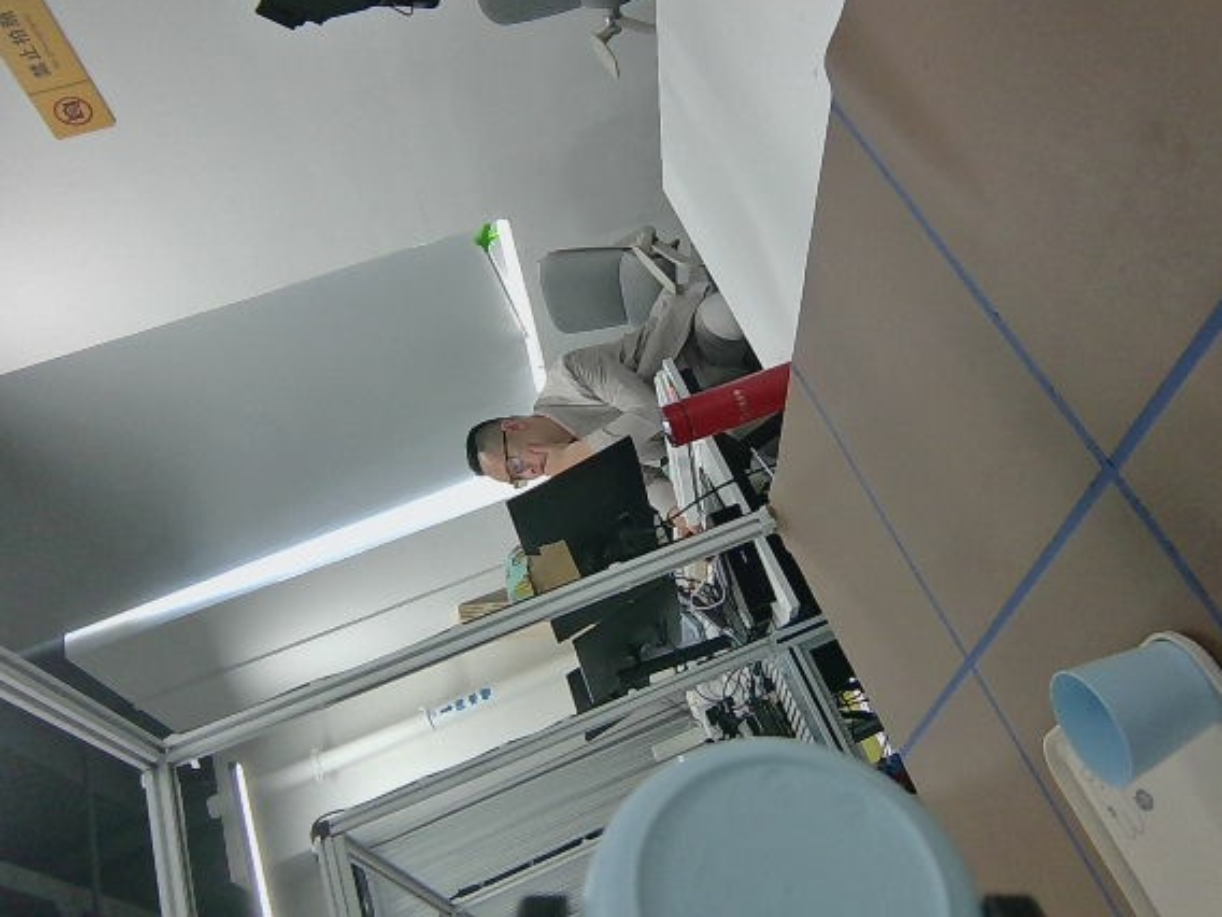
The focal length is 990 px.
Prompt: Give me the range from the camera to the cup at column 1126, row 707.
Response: I'd estimate 61.3 centimeters.

